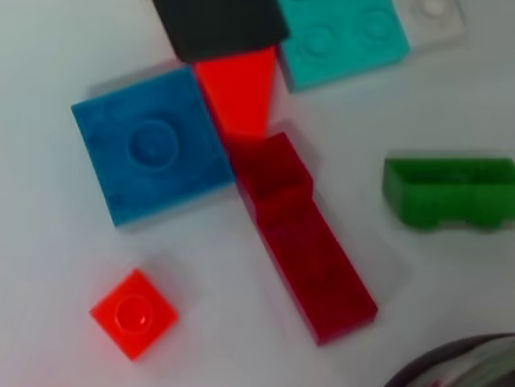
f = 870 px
In this wrist-camera shot, is the blue block at (150, 139) to the right or the left of the green block at (483, 192)?
Left

Does the blue block at (150, 139) measure wider than 5.1 cm? (Y/N)
N

